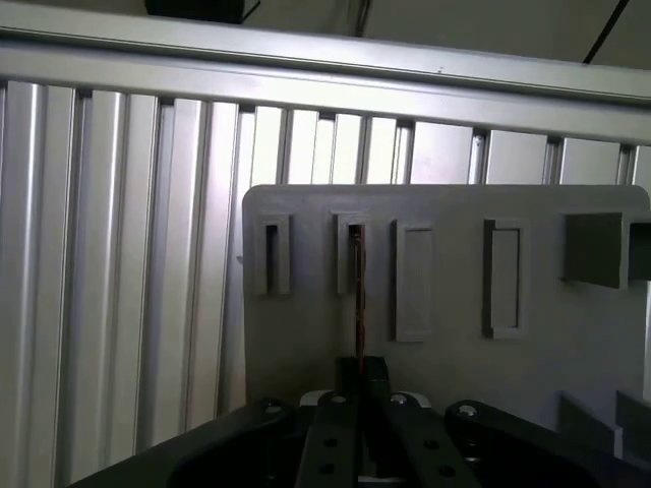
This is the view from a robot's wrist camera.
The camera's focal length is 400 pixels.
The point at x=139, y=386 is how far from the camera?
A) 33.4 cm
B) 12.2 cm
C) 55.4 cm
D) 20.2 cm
D)
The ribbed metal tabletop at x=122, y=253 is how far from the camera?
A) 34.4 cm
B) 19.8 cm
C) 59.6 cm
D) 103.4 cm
B)
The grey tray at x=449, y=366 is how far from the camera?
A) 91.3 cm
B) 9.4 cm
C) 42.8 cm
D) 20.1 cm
D)
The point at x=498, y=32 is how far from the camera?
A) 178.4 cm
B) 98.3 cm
B)
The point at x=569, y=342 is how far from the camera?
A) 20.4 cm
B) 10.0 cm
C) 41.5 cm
A)
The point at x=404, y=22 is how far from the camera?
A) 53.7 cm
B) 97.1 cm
B)
